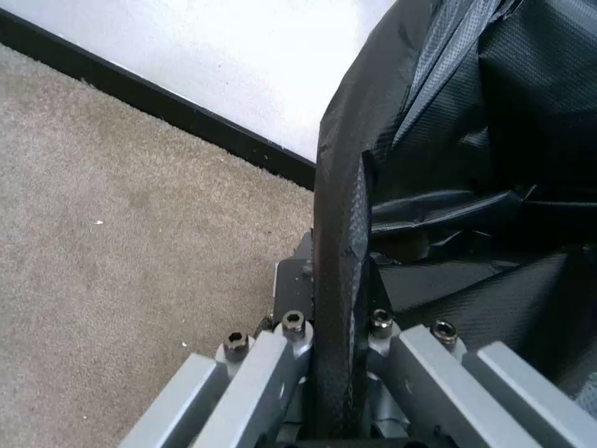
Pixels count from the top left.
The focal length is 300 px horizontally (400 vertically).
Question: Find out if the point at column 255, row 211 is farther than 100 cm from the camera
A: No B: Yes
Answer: A

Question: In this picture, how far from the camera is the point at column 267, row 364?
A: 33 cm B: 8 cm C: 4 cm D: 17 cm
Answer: B

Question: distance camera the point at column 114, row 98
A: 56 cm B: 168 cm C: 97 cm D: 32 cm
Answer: A

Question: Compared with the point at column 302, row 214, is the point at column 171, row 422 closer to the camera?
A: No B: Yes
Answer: B

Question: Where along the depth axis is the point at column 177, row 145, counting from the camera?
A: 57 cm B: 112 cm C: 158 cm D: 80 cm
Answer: A

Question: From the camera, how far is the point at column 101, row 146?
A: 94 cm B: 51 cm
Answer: B

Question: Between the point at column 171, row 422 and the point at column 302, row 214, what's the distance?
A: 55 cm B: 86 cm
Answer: A

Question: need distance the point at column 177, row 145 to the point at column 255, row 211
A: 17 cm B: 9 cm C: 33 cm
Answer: A

